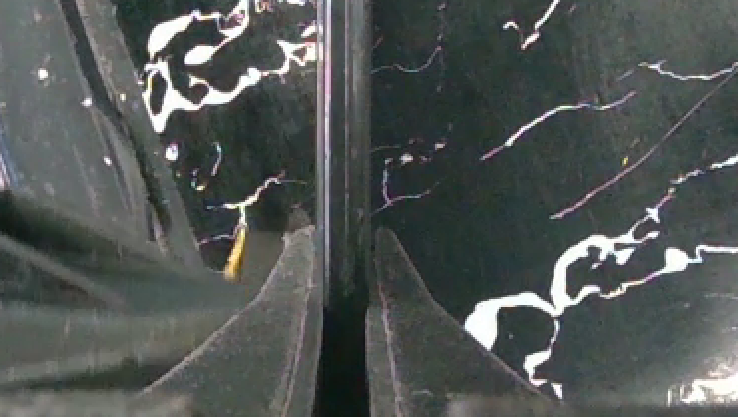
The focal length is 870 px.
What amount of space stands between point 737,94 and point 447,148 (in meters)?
0.092

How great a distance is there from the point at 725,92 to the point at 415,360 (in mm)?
190

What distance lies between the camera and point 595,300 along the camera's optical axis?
0.276 m

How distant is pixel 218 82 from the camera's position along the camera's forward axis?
0.334m

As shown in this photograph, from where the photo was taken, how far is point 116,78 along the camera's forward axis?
1.182 feet

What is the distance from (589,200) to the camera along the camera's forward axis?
27.1 cm

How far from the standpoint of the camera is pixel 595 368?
0.280 meters

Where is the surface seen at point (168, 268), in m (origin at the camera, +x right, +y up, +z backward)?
(-0.049, -0.014, -0.213)

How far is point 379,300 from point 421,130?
19.2 centimetres

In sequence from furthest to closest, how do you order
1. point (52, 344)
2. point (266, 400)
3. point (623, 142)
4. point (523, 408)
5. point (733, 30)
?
1. point (623, 142)
2. point (733, 30)
3. point (52, 344)
4. point (266, 400)
5. point (523, 408)

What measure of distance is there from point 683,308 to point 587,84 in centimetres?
7.3

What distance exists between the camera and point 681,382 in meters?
0.268

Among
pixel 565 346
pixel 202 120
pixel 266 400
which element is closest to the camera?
pixel 266 400

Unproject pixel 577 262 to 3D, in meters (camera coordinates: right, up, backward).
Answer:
(0.066, -0.017, -0.277)

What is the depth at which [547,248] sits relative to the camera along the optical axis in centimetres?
28.1

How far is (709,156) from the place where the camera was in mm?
251

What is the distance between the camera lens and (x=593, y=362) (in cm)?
28.0

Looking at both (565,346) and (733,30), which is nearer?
(733,30)

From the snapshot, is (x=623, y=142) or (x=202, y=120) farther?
(x=202, y=120)

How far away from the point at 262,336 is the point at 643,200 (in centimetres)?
19.3

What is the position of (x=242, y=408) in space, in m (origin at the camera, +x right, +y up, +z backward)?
(-0.011, -0.017, -0.076)

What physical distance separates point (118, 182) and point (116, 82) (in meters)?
0.043

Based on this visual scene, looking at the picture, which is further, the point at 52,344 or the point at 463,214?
the point at 463,214
